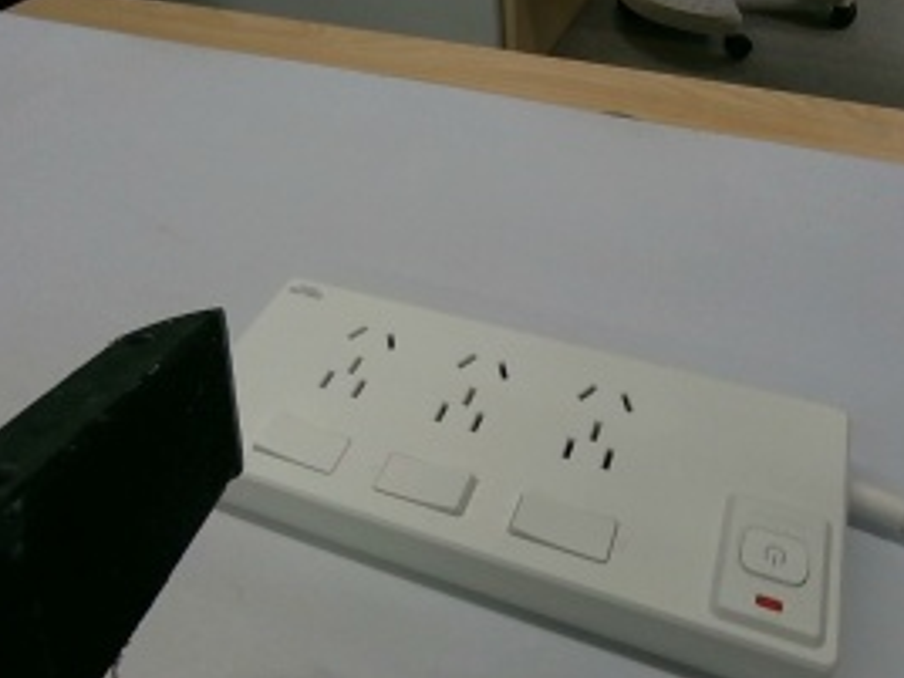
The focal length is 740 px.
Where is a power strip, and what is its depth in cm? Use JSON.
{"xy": [598, 487], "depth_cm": 22.0}
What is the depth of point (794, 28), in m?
1.852
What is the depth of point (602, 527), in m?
0.209
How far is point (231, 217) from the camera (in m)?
0.364
